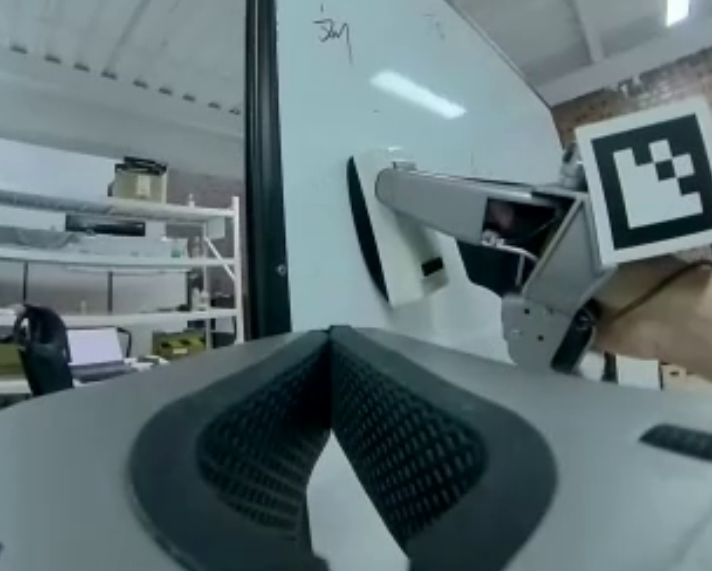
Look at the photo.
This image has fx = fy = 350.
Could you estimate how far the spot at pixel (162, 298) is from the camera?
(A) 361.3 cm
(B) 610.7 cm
A

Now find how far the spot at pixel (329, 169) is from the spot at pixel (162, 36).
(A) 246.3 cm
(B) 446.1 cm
A

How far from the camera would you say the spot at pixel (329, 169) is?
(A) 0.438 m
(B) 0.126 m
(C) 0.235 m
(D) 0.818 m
C

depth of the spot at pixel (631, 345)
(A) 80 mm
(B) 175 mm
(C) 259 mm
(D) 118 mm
B

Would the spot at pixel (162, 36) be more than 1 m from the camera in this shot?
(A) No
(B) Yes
B

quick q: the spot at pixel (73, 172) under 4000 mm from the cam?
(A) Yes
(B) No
A

